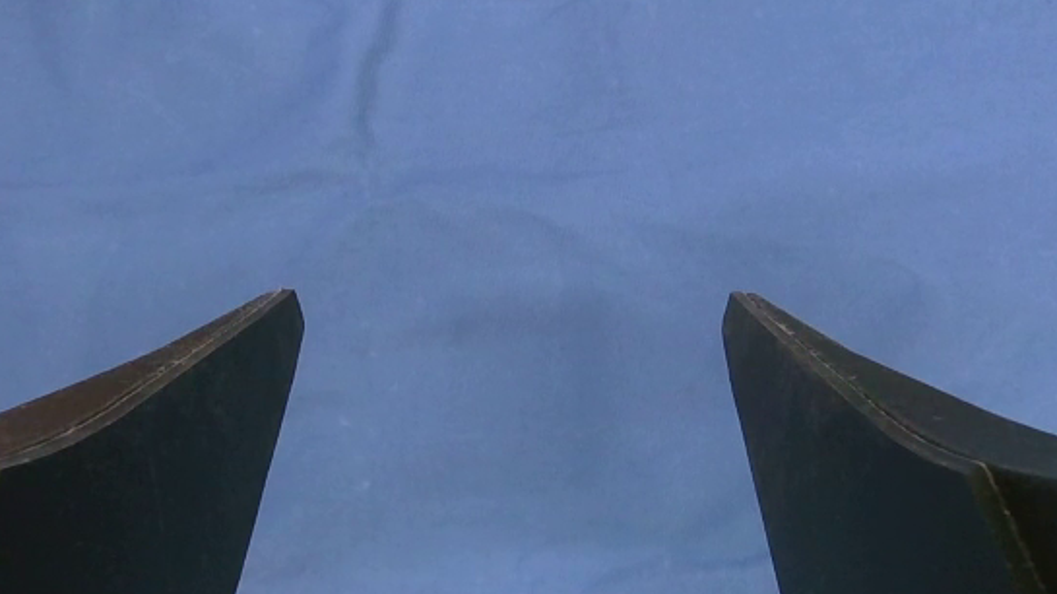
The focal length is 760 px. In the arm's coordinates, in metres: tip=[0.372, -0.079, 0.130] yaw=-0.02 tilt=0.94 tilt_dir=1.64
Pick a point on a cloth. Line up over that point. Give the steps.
Cloth: at (272, 70)
Spot straight below the gripper: (563, 290)
Error right in the picture ≈ -0.104 m
Error up in the picture ≈ 0.077 m
Picture right, in the arm's axes = (cos(yaw), sin(yaw)) = (cos(-0.02), sin(-0.02)) = (1.000, -0.020)
Picture up, in the arm's axes = (-sin(yaw), cos(yaw)) = (0.020, 1.000)
Move = error right × picture right + error up × picture up = -0.104 × (1.000, -0.020) + 0.077 × (0.020, 1.000) = (-0.102, 0.079) m
Target = tip + move = (0.372, -0.079) + (-0.102, 0.079) = (0.270, 0.000) m
Distance to move = √((-0.102)² + 0.079²) = 0.129 m
Already lined up (within 0.02 m)? 0.129 ≥ 0.02, so no
